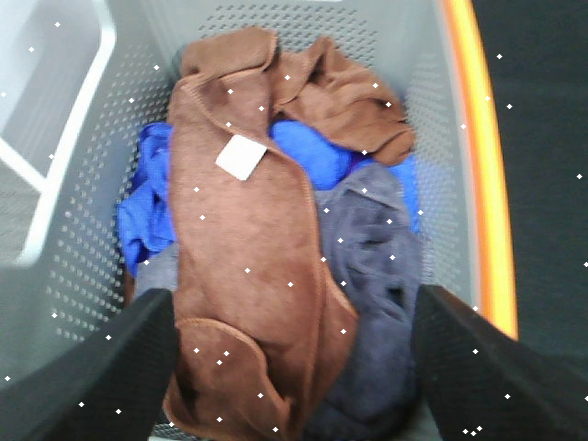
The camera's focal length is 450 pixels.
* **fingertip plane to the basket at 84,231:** 19.6 centimetres
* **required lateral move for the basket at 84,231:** left
